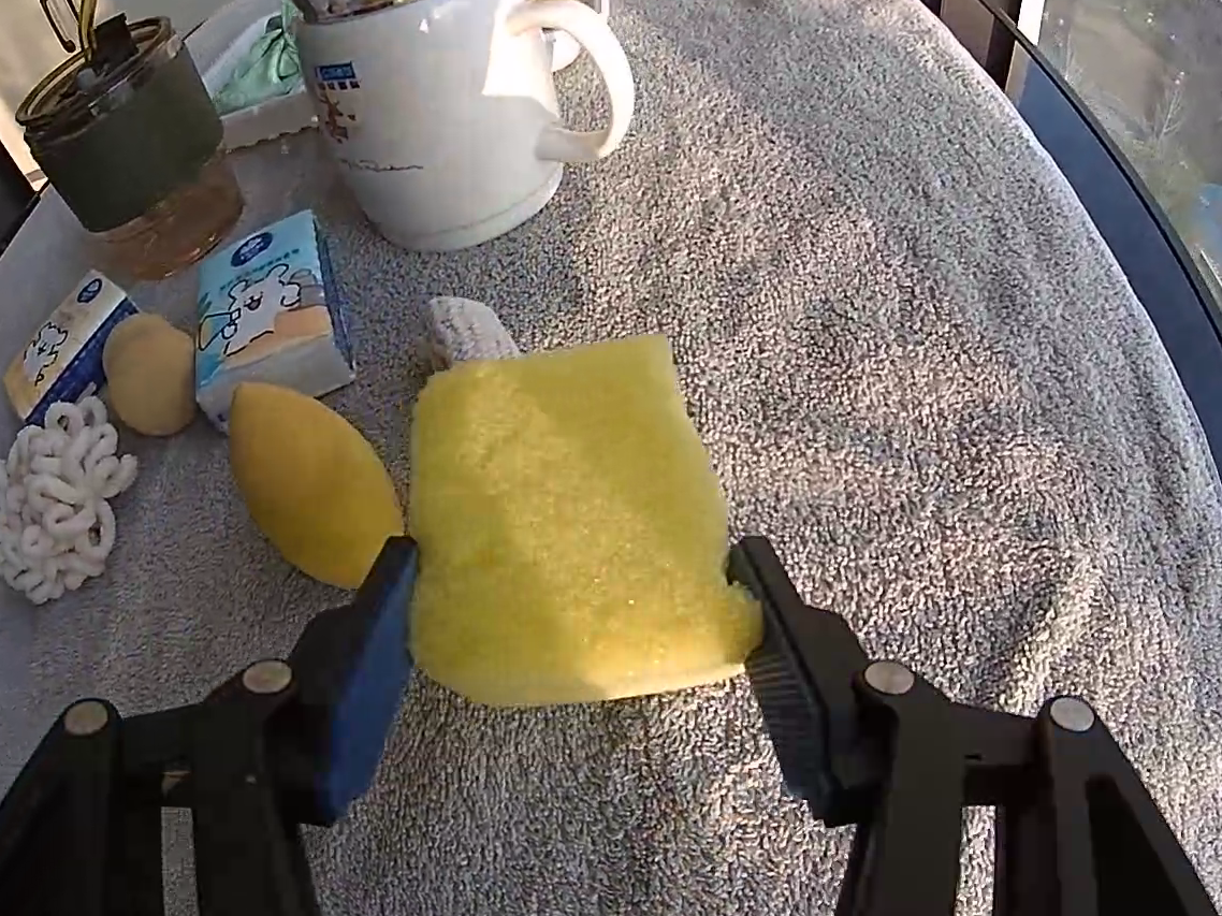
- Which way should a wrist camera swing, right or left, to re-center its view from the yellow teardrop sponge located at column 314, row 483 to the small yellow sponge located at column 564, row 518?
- right
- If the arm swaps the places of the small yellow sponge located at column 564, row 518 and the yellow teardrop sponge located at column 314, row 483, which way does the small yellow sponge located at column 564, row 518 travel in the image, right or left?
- left
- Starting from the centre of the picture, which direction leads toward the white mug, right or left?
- left
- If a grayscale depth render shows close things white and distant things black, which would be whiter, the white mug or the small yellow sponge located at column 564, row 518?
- the small yellow sponge
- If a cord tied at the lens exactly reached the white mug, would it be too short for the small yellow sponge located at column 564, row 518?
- no
